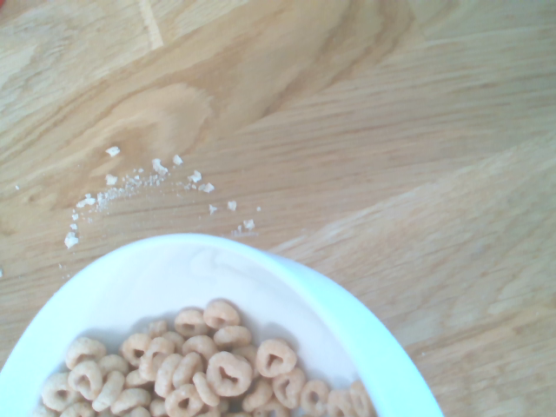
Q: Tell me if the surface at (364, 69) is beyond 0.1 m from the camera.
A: yes
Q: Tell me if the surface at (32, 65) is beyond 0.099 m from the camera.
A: yes
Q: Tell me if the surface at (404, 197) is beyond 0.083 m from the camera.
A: yes
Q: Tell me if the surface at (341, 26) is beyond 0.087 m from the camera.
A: yes
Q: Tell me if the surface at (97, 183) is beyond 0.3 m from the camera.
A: no
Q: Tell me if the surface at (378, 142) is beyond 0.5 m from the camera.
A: no
